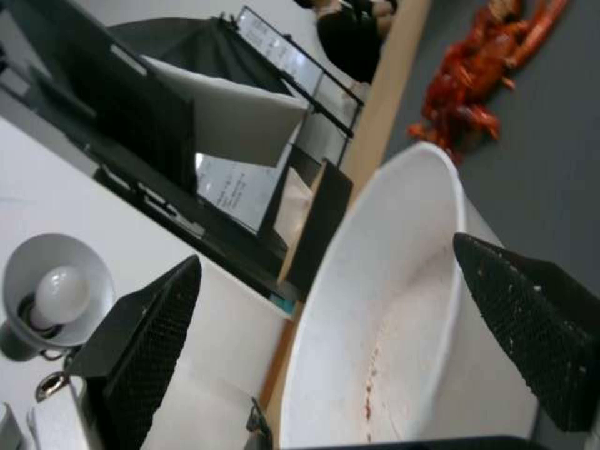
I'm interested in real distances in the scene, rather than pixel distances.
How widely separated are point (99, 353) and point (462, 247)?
11.4 centimetres

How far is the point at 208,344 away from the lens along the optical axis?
73.7 cm

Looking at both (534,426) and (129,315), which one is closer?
(129,315)

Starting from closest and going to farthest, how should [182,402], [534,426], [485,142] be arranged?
1. [534,426]
2. [485,142]
3. [182,402]

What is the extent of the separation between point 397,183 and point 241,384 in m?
0.601

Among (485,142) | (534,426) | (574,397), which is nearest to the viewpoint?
(574,397)

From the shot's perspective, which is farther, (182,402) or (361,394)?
(182,402)

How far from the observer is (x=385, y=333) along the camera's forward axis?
14.99 inches

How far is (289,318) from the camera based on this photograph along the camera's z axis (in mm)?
796

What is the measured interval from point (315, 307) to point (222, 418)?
495mm

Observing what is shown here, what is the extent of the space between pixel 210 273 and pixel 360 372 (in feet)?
1.518

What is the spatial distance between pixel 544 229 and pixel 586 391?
9.75 inches

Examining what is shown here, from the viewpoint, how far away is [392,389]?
0.334m

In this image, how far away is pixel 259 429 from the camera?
61.4 cm

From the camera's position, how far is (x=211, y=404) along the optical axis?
73.9cm

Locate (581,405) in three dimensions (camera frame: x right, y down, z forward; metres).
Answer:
(0.062, 0.030, 0.067)

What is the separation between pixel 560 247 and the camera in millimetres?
245

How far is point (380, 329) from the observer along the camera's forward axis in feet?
1.280

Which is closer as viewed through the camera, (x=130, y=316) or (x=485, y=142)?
(x=130, y=316)

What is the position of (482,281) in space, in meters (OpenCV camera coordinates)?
(0.060, 0.013, 0.099)

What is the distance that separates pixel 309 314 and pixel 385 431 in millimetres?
129

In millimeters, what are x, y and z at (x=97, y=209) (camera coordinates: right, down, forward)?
(-452, -30, 679)

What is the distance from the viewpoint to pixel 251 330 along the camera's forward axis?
0.767 meters
